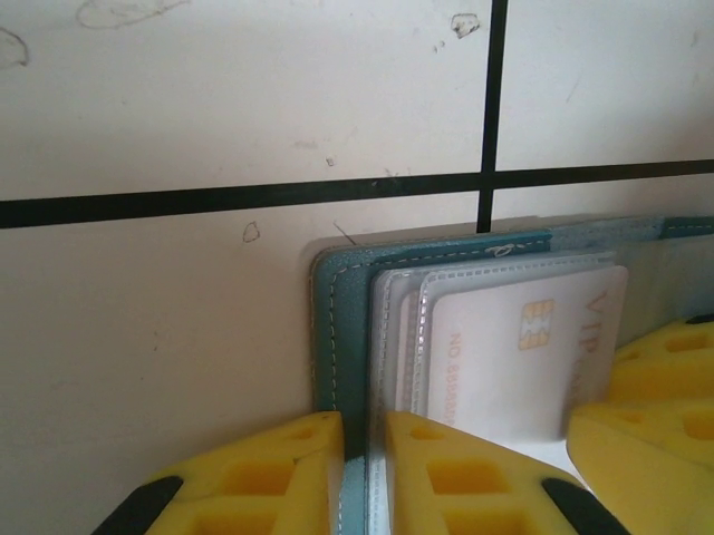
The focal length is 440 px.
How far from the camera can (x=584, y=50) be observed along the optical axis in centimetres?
9.8

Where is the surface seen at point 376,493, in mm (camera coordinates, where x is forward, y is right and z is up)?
(99, 5, -50)

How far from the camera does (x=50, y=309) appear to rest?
0.221ft

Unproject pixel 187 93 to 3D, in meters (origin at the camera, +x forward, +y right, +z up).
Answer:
(0.067, -0.026, 0.027)

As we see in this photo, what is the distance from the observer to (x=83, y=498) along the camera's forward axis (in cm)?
7.7

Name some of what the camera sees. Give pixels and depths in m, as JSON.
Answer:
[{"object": "teal card holder", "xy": [336, 322], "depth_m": 0.086}, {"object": "pale credit card", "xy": [502, 358], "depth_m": 0.099}]

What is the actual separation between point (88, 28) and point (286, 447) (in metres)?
0.069

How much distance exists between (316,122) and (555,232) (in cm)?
6.3

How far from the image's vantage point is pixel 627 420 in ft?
0.314

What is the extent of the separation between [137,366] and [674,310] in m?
0.146

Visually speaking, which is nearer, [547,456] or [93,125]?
[93,125]

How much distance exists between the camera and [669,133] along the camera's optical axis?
0.385 ft

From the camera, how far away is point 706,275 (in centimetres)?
13.5

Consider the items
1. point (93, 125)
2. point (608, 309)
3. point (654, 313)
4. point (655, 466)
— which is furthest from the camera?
point (654, 313)

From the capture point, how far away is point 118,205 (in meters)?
0.068

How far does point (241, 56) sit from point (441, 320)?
60 millimetres

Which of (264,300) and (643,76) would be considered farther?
(643,76)

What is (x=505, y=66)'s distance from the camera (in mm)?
90
